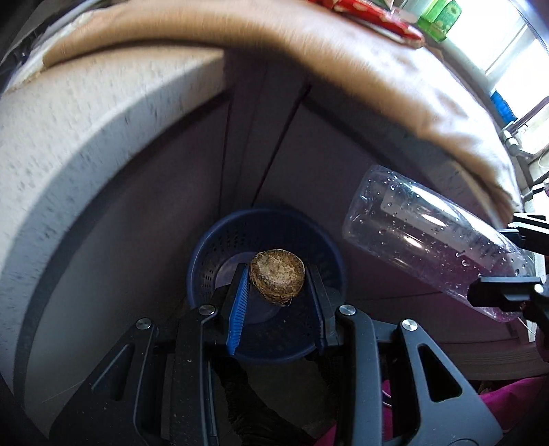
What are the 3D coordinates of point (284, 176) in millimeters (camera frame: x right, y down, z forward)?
(14, -60, 306)

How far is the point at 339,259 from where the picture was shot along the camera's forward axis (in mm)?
343

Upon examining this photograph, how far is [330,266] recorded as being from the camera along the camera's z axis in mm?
356

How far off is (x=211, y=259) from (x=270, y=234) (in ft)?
0.40

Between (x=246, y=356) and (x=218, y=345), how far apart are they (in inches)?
10.21

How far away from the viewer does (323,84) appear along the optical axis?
0.331 feet

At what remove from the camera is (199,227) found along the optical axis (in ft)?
1.15

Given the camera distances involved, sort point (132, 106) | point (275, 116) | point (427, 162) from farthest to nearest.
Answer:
point (275, 116) → point (427, 162) → point (132, 106)

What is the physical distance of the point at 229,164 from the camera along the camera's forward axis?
0.29 meters

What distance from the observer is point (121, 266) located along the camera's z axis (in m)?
0.16

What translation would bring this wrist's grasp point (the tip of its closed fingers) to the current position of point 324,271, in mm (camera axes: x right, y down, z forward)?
(89, 64, 241)

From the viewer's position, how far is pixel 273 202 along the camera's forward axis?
1.262ft

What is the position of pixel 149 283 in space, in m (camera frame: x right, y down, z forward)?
(-0.186, 0.096, 0.260)

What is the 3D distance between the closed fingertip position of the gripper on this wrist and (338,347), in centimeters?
7.3

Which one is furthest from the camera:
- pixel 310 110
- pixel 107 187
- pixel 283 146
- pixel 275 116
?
pixel 283 146

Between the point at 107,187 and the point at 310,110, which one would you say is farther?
the point at 310,110

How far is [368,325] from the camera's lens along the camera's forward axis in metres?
0.07

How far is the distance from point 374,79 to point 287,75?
0.11 meters

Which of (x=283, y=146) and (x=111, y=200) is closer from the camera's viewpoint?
(x=111, y=200)

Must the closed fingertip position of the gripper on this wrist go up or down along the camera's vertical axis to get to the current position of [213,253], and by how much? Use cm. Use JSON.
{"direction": "down", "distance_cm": 2.7}

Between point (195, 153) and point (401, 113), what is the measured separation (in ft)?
0.57

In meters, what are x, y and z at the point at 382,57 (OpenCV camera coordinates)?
(0.085, -0.128, 0.117)

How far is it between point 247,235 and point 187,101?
0.32m

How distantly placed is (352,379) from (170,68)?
0.14m

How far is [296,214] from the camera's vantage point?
1.136ft

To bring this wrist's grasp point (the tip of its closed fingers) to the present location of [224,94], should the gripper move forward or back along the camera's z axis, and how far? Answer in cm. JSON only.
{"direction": "forward", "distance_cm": 2.4}

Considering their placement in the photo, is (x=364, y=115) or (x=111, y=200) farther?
(x=364, y=115)
